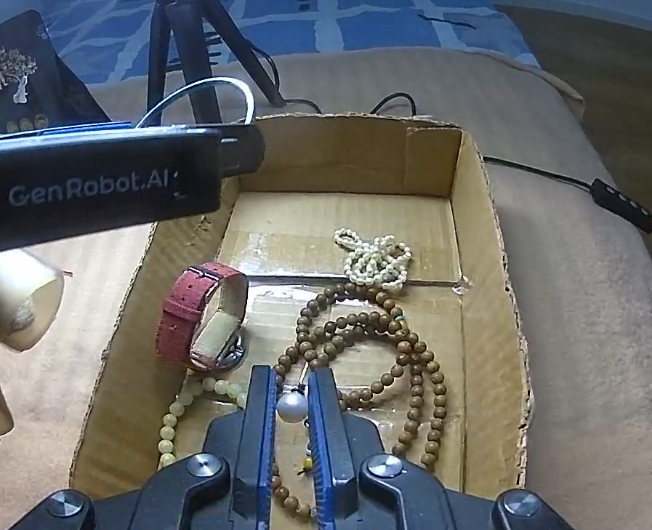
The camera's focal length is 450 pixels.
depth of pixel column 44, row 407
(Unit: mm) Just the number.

230

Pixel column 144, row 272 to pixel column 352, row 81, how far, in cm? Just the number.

30.3

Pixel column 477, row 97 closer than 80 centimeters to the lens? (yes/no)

yes

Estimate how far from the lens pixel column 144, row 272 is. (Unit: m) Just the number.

0.215

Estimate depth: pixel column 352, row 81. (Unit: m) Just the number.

0.420

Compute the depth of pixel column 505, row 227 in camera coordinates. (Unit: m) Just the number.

0.298

